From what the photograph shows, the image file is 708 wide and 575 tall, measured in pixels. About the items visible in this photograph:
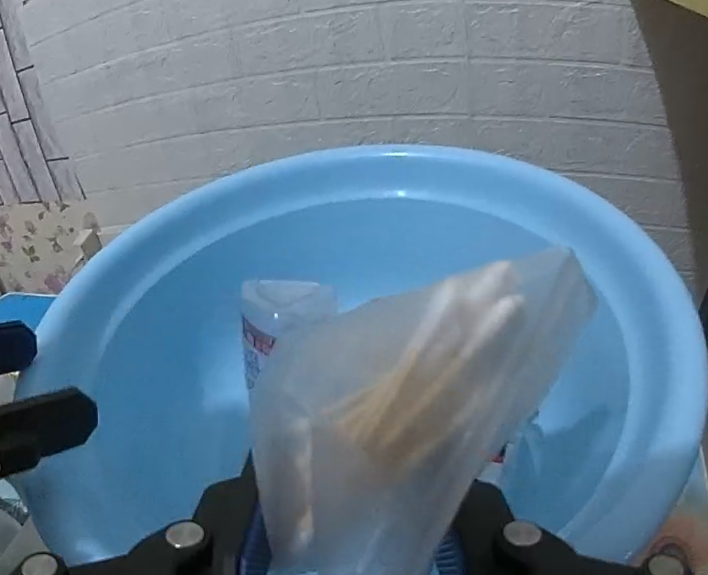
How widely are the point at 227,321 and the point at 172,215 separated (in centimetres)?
6.5

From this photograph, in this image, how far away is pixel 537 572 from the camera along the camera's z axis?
64 mm

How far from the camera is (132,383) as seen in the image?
0.205 m

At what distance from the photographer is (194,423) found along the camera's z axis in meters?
0.227

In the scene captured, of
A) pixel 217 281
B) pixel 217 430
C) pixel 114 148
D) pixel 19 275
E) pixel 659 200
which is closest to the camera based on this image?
pixel 217 430

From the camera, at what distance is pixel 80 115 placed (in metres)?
0.708

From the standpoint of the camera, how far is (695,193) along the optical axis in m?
0.551

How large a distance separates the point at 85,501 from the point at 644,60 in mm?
647

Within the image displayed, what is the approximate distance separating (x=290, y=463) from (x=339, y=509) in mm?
12

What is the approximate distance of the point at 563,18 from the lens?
473 millimetres

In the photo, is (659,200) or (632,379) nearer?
(632,379)

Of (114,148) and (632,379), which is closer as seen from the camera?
(632,379)

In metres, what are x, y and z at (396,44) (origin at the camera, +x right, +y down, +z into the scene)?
(0.051, -0.297, 0.548)

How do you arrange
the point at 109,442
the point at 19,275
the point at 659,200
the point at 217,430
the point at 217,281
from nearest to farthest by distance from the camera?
1. the point at 109,442
2. the point at 217,430
3. the point at 217,281
4. the point at 659,200
5. the point at 19,275

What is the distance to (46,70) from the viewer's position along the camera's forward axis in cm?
66.0

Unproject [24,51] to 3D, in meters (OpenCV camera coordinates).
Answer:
(-0.566, -0.417, 0.641)

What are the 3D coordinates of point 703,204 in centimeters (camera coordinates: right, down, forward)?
(48.6, -12.2, 55.5)

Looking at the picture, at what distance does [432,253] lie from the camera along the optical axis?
264 millimetres

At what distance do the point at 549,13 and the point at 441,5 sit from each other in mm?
126

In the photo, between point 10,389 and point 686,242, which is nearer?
point 10,389

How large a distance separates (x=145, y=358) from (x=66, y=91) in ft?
2.314

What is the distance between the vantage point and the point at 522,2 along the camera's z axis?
47.6 centimetres

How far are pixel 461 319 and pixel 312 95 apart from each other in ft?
1.970
